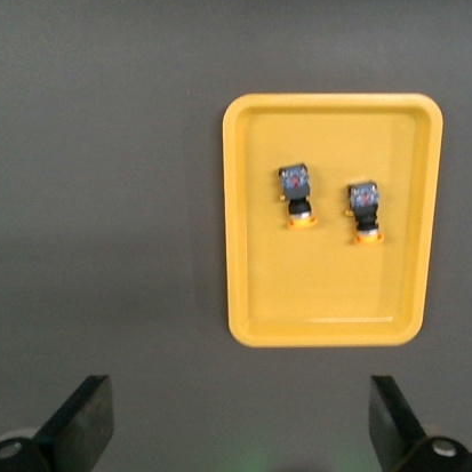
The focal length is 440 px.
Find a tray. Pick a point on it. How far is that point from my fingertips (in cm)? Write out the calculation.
Where the fingertips would meet: pixel (232, 396), depth: about 16.4 cm
Tray: pixel (305, 286), depth: about 61.7 cm
Ahead = object depth - fingertip depth = 61.7 - 16.4 = 45.3 cm
Right of the fingertips: about 7.2 cm
Down from the fingertips: about 1.0 cm
Distance = sqrt(ahead^2 + right^2 + down^2) = sqrt(45.3^2 + 7.2^2 + 1.0^2) = 45.9 cm
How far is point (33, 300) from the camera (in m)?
0.624
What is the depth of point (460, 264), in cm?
61.2
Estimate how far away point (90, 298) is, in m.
0.624
